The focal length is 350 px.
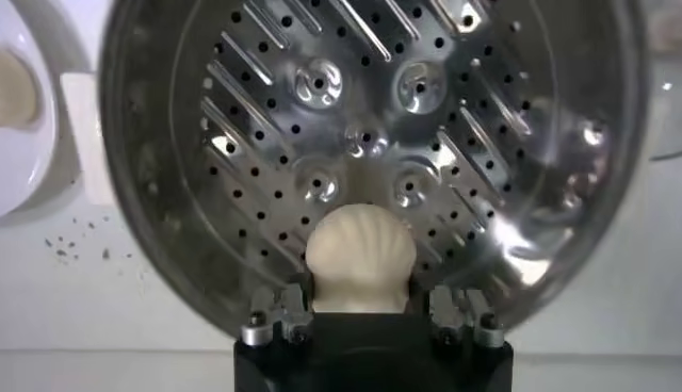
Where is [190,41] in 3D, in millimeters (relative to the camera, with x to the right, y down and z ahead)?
(-92, -93, 206)

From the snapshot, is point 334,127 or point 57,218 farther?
point 57,218

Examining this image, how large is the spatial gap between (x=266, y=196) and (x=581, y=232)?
0.686 feet

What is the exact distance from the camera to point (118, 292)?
0.453 meters

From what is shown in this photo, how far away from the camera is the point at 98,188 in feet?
0.663

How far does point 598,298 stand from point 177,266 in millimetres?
532

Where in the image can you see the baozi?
(360, 257)

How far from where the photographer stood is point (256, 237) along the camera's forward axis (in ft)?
0.877

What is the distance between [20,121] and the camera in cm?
37.1

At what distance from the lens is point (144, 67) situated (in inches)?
7.54

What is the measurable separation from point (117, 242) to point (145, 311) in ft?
0.340

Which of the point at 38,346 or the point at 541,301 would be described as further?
the point at 38,346

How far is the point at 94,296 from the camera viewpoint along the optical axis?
1.489 feet

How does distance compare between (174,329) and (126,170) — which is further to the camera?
(174,329)

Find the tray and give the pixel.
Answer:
(362, 139)

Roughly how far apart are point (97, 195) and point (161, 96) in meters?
0.070

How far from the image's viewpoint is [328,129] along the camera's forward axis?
0.759 feet

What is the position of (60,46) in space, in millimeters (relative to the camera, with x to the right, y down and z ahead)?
(-290, -154, 352)

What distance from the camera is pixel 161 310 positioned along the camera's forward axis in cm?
46.2
